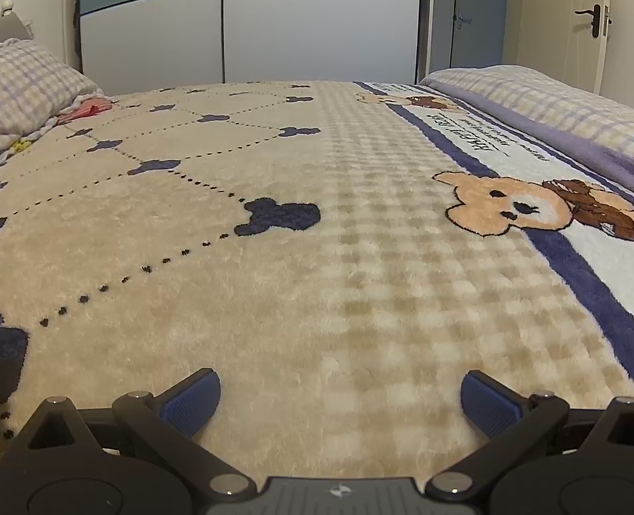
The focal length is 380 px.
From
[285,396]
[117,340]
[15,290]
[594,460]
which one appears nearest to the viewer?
[594,460]

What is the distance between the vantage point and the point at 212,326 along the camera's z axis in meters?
0.17

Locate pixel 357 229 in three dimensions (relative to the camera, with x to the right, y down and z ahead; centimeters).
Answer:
(2.7, -1.9, 25.4)

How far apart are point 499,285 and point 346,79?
63.93 inches

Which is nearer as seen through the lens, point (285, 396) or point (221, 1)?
point (285, 396)

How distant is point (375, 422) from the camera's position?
0.419ft

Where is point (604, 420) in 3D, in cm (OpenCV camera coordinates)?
(6.3, 3.5, 5.9)

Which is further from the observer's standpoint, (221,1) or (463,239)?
(221,1)

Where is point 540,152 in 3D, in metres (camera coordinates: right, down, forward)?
(0.328, -0.163, 0.477)

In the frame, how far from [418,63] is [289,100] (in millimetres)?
1113

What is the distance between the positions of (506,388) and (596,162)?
0.49m

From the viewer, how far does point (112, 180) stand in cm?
36.0

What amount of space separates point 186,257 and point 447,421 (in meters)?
0.17

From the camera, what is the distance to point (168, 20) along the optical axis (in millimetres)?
1411

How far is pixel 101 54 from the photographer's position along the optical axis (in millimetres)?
1456

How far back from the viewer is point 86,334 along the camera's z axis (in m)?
0.17

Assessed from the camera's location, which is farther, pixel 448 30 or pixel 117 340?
pixel 448 30

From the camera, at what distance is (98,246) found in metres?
0.24

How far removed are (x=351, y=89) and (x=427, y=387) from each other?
95.3 centimetres

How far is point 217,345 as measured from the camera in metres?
0.16

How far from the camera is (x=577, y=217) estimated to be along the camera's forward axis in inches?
10.66

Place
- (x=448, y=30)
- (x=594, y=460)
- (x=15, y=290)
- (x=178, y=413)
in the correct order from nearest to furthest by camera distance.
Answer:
(x=594, y=460), (x=178, y=413), (x=15, y=290), (x=448, y=30)

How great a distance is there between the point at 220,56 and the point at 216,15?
0.20 m
